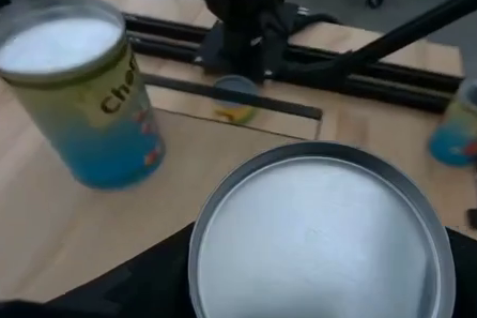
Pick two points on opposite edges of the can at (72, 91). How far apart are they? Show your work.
Physical size ≈ 6.6 cm
Edge pixels: (35, 122), (129, 47)
Apparent size = √((129 - 35)² + (122 - 47)²) = 120 px
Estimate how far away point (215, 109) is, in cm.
49.5
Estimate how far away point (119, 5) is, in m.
0.624
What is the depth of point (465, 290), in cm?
8.4
